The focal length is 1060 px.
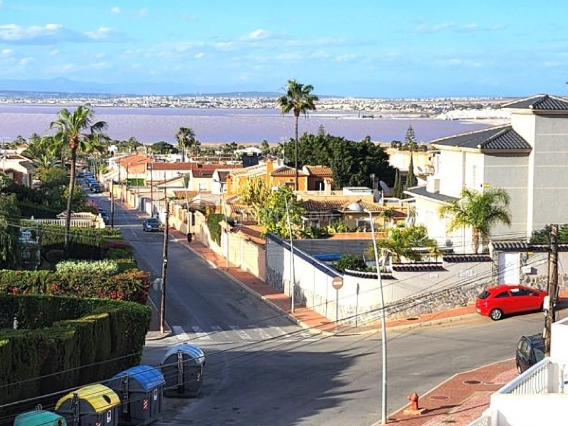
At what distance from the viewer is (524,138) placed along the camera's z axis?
51.4 m

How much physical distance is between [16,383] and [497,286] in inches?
884

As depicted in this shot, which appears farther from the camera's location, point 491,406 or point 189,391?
point 189,391

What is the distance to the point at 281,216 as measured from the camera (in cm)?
6725

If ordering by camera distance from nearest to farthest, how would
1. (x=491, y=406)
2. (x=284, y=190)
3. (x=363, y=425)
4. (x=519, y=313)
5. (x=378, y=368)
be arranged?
(x=491, y=406)
(x=363, y=425)
(x=378, y=368)
(x=519, y=313)
(x=284, y=190)

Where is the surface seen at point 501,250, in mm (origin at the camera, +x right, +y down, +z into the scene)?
(9241, 1587, 45025)

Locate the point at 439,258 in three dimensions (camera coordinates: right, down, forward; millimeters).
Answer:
(6958, 2055, 47292)

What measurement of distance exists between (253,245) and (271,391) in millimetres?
29895

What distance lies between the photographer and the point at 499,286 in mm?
42396

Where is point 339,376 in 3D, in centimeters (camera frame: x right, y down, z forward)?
(179, 529, 3429)

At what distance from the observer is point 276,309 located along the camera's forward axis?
163ft

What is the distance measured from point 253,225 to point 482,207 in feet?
101

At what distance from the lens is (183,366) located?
33.0 m

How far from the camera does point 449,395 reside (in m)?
30.4

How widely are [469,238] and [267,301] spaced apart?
1026cm

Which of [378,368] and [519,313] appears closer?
[378,368]

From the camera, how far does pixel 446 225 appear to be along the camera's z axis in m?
53.1

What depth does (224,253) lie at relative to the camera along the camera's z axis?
2748 inches

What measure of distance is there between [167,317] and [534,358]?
68.7ft

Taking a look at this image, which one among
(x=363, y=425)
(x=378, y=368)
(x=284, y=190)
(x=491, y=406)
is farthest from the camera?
(x=284, y=190)

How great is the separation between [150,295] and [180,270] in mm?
9643

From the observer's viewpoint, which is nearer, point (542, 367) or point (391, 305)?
point (542, 367)

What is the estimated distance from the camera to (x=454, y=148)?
53271 mm
